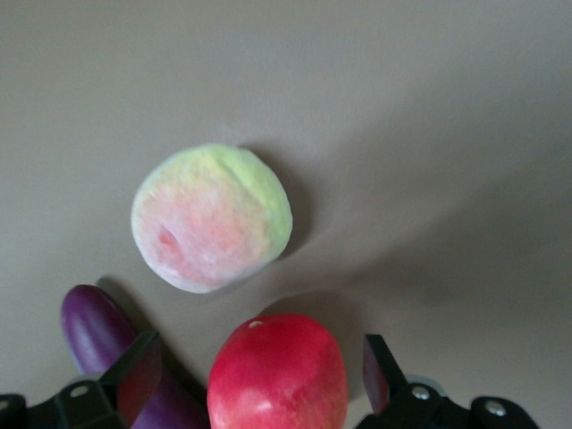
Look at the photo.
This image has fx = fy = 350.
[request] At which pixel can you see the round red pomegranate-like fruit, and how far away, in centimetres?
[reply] column 280, row 372, 15.3 cm
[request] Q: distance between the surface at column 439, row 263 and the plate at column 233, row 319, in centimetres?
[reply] not in this picture
